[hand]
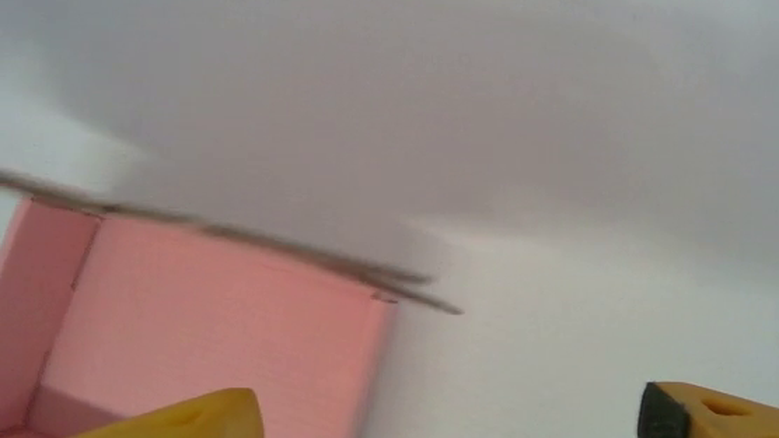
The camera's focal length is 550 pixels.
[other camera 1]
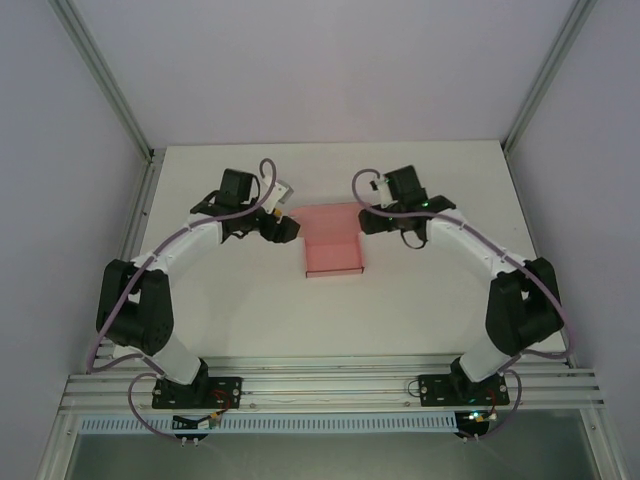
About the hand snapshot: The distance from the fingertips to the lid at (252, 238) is 17 centimeters.
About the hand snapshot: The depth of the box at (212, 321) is 24 centimeters.
